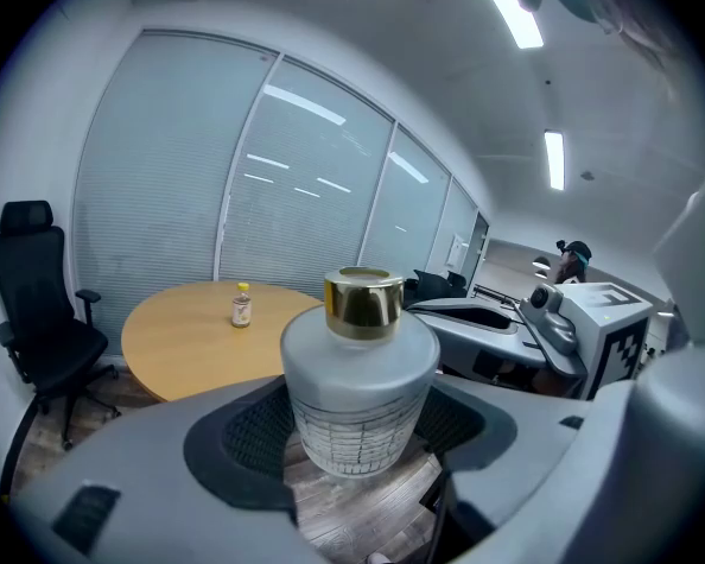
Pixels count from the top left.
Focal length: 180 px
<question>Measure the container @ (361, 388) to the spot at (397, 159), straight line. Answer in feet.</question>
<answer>6.1 ft</answer>
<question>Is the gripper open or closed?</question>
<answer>Closed around an object</answer>
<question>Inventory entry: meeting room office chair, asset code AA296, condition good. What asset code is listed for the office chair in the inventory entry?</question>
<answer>AA296</answer>
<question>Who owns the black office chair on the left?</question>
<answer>The photo can't show who owns the chair.</answer>
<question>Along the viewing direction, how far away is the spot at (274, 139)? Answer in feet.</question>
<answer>3.1 ft</answer>
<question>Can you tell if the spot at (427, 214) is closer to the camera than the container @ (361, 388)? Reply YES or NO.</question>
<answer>NO</answer>
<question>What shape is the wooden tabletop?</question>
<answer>The tabletop is round.</answer>
